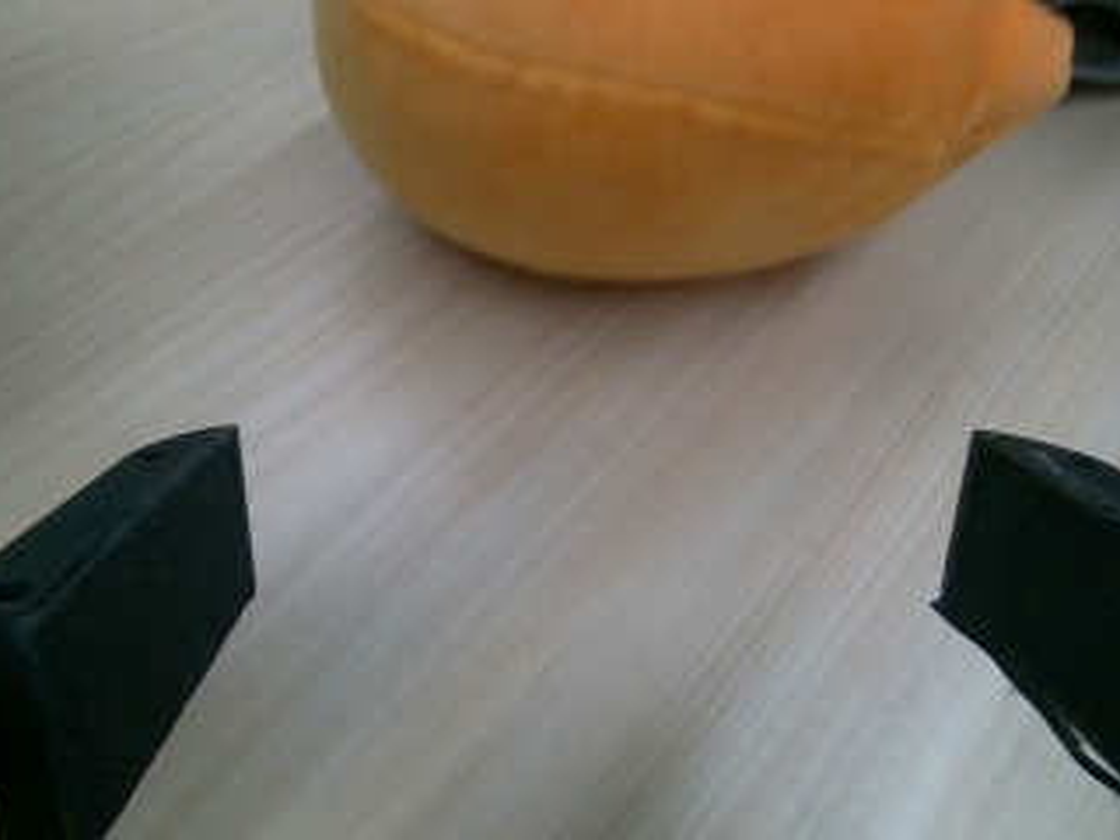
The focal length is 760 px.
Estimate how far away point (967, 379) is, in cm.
19.5
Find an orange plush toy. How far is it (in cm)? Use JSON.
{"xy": [617, 138], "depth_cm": 14.4}
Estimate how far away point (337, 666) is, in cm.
14.8
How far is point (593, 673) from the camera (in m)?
0.150
